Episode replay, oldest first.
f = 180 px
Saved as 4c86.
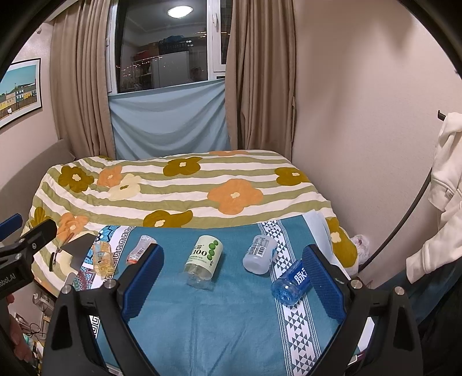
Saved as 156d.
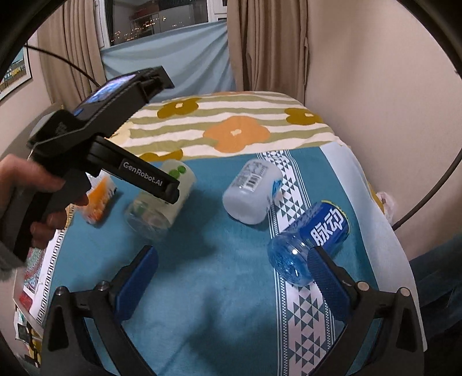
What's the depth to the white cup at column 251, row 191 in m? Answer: 0.203m
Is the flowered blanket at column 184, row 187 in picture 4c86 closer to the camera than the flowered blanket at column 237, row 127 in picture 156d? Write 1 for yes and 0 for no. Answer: 0
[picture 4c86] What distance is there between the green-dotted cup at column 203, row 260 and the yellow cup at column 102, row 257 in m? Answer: 0.256m
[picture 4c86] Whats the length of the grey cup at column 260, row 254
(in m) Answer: 0.089m
